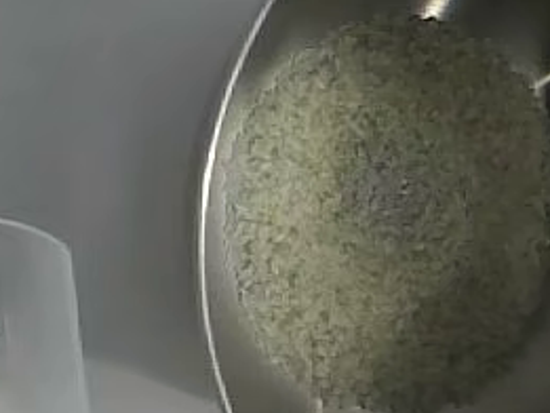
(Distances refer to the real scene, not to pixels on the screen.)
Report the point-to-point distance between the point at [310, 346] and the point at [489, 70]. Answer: Roughly 10.7 cm.
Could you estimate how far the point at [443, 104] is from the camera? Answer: Roughly 35.3 cm.
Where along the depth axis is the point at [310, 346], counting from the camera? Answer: Roughly 35.7 cm.
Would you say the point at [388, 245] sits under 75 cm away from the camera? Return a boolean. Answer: True
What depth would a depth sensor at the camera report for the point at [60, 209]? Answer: Roughly 33.3 cm.
